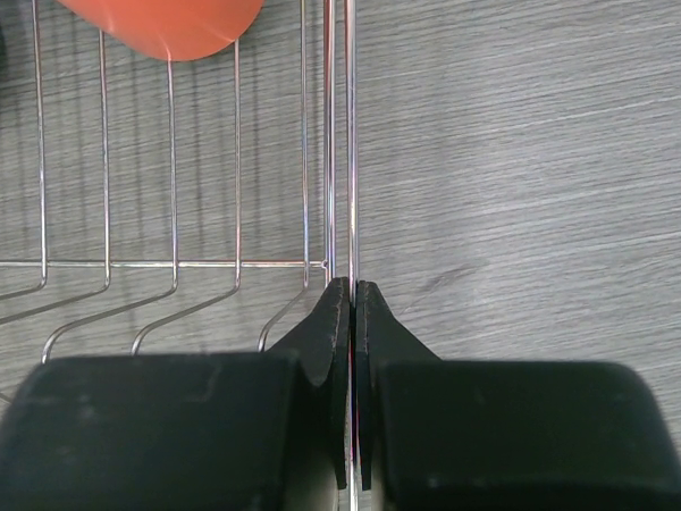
The Euclidean distance from the gripper fingertips to the orange mug at pixel column 171, row 11 is 12.2 centimeters.
